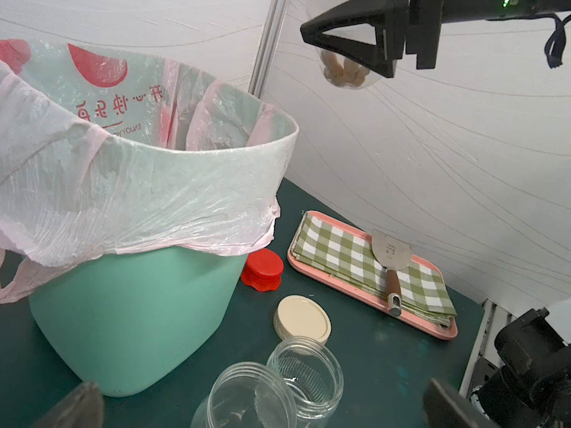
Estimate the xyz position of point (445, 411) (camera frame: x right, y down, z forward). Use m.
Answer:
(0.041, 0.048, 0.089)

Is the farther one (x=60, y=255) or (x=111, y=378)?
(x=111, y=378)

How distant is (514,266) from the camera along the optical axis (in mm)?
680

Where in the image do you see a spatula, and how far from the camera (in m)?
(389, 260), 0.672 m

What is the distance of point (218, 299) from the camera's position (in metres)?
0.34

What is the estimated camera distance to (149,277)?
0.749 ft

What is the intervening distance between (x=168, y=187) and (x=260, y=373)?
149 millimetres

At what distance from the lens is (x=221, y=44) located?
78.4 cm

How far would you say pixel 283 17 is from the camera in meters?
0.86

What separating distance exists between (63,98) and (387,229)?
70.2 cm

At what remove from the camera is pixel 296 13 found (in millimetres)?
844

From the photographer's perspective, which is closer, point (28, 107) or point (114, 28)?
point (28, 107)

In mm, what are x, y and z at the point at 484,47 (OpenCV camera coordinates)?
(363, -286, 637)

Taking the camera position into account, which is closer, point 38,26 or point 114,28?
point 38,26

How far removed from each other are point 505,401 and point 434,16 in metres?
0.42

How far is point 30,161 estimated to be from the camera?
18.1 cm

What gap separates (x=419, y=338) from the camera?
1.772 feet

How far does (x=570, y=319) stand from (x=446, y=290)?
0.992 ft
